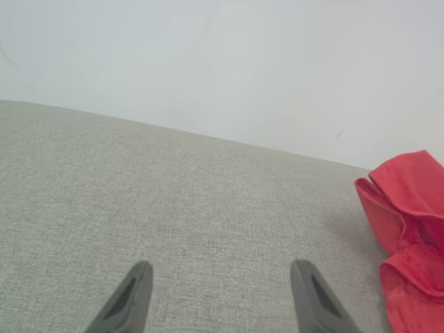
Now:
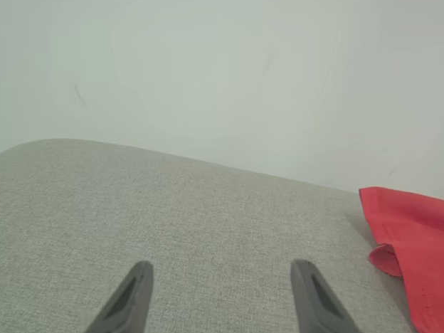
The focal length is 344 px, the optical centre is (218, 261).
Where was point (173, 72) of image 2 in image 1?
[104, 25]
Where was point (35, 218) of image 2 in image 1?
out of view
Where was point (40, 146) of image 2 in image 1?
out of view
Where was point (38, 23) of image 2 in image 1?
out of view
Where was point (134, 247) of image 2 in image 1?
[47, 208]
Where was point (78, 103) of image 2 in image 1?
[0, 61]
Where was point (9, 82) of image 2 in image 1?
out of view
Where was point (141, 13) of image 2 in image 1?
out of view
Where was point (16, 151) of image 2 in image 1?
out of view
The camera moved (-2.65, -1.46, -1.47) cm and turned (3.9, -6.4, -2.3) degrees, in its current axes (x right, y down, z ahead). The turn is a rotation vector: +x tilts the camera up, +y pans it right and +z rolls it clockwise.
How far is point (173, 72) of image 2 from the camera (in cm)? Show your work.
In image 1: (104, 25)
Lens distortion: too large to triangulate
Depth by eye ≈ 57.4 cm
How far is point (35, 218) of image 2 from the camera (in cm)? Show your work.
In image 1: out of view, so can't triangulate
Depth by eye ≈ 29.5 cm
